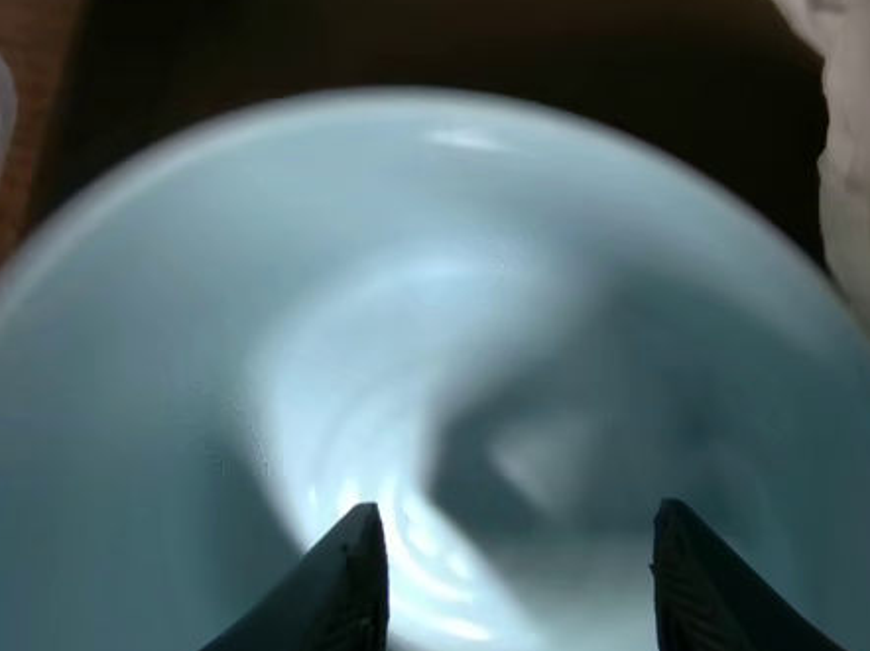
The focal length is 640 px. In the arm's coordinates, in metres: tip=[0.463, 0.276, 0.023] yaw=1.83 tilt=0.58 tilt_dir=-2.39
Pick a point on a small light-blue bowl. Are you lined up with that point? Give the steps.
Small light-blue bowl: pixel (402, 299)
Where the gripper would land: (572, 518)
Offset right in the image: about -0.035 m
Offset up in the image: about 0.042 m
Image right, in the arm's axes = (cos(yaw), sin(yaw)) = (cos(1.83), sin(1.83)) = (-0.256, 0.967)
Image up, in the arm's axes = (-sin(yaw), cos(yaw)) = (-0.967, -0.256)
Move = offset right * image right + offset up * image up = -0.035 * (-0.256, 0.967) + 0.042 * (-0.967, -0.256) = (-0.032, -0.045) m
New position = tip + move = (0.463, 0.276) + (-0.032, -0.045) = (0.431, 0.231) m
Distance to move = sqrt((-0.032)^2 + (-0.045)^2) = 0.055 m
Lined up (within 0.02 m)? 0.055 >= 0.02, so no
